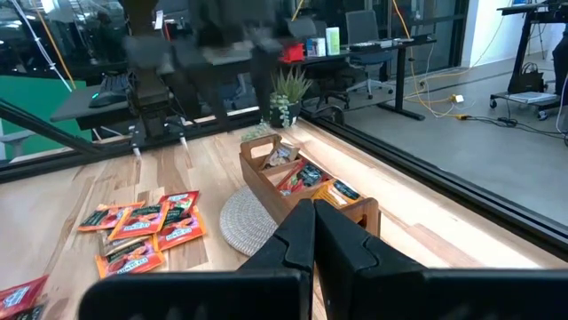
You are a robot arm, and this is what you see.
When the spot at pixel (486, 118) and the spot at pixel (70, 216) are compared by camera distance, the farther is the spot at pixel (486, 118).
The range from the camera to the spot at pixel (375, 50) is 2.62 metres.
The spot at pixel (494, 41) sits deeper in the scene than the spot at pixel (285, 228), by 4.69 metres.
The spot at pixel (491, 253) is at a depth of 0.30 metres.
Measured from the camera, the spot at pixel (540, 148) is 2.25 metres away.
